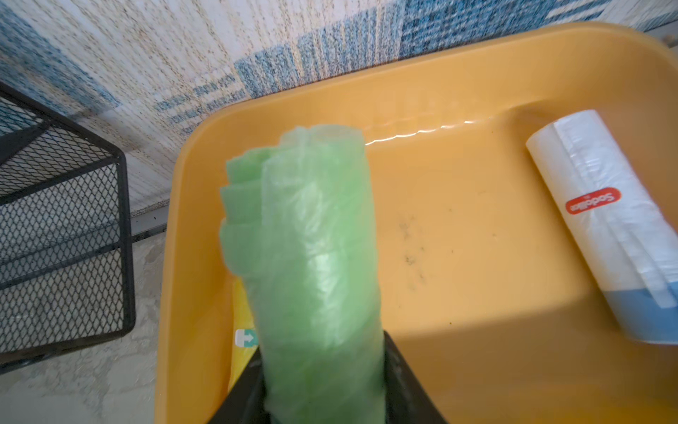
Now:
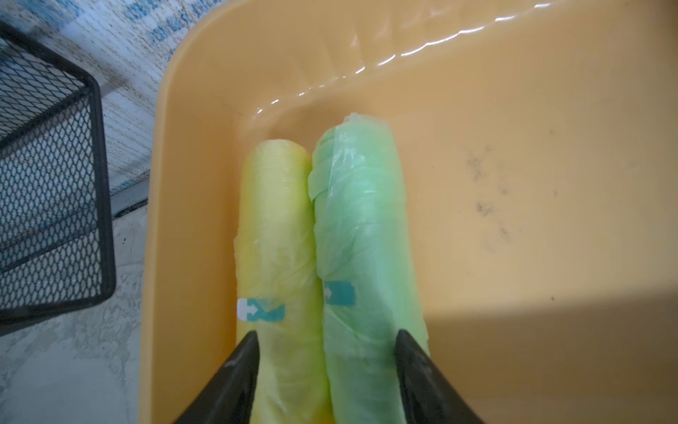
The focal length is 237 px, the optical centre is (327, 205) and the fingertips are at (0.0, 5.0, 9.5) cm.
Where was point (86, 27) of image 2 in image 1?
[120, 113]
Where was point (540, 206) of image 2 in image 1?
[443, 259]
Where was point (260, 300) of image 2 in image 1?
[254, 330]
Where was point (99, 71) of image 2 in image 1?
[120, 139]
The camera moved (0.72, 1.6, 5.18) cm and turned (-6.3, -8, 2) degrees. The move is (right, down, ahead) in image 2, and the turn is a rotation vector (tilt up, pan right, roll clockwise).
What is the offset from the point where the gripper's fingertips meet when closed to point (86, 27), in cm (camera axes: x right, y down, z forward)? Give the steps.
Match in image 1: (120, 113)
Lens distortion: small
Corrected for the turn = (120, 113) rotated by (6.3, 8, -2) degrees = (162, 100)
Disparity in x = 162 - 86 = 76 px
Pixels from centre = 162 - 327 = -165 px
Depth = (focal length * move right - pixels from centre * move ahead) / disparity = (237 * 0.72 - (-165) * 5.18) / 76 = (170.64 - (-854.7)) / 76 = 1025.34 / 76 = 13.5 cm
Right of the camera: about -13.8 cm
Down from the camera: about -9.5 cm
Offset = (right, down, depth) - fingertips = (-13.8, -9.5, 13.5) - (0.0, 5.0, 9.5) = (-13.8, -14.5, 4.0) cm
Between the fingers? no
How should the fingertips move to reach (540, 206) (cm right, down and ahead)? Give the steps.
Match in image 1: (443, 259)
Lens distortion: small
Corrected for the turn = (443, 259) rotated by (6.3, 8, -2) degrees = (486, 231)
Disparity in x = 486 - 540 = -54 px
Pixels from centre = 486 - 327 = 159 px
Depth = (focal length * move right - pixels from centre * move ahead) / disparity = (237 * 0.72 - 159 * 5.18) / (-54) = (170.64 - 823.62) / (-54) = -652.98 / (-54) = 12.1 cm
Right of the camera = (x - centre x) * depth / focal length = (540 - 327) * 12.1 / 237 = 10.9 cm
Down from the camera = (y - centre y) * depth / focal length = (206 - 205) * 12.1 / 237 = 0.1 cm
Offset = (right, down, depth) - fingertips = (10.9, 0.1, 12.1) - (0.0, 5.0, 9.5) = (10.9, -4.9, 2.6) cm
Between the fingers? no
